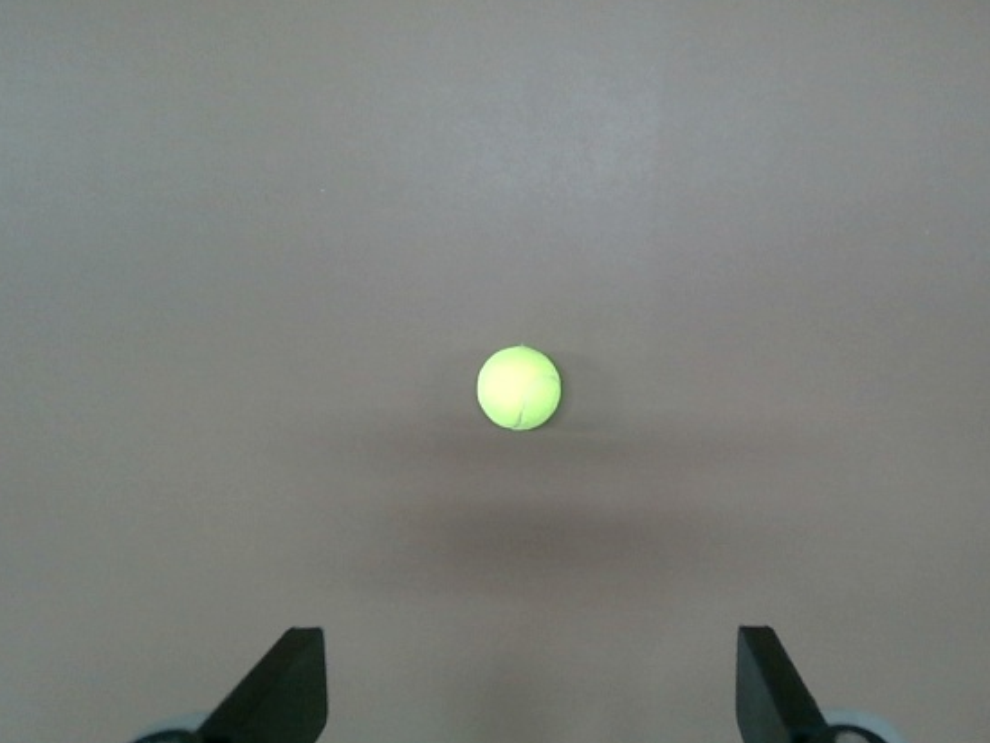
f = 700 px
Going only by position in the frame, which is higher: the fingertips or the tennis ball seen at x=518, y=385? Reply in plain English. The tennis ball seen at x=518, y=385 is higher in the frame.
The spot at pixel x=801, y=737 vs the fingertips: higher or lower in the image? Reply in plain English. The spot at pixel x=801, y=737 is lower in the image.
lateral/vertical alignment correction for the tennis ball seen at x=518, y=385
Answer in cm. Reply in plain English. The lateral and vertical move bringing the gripper in line with the tennis ball seen at x=518, y=385 is 3.5cm left and 2.2cm up.
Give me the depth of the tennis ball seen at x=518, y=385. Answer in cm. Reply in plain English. The distance between the lens and the tennis ball seen at x=518, y=385 is 53.0cm.
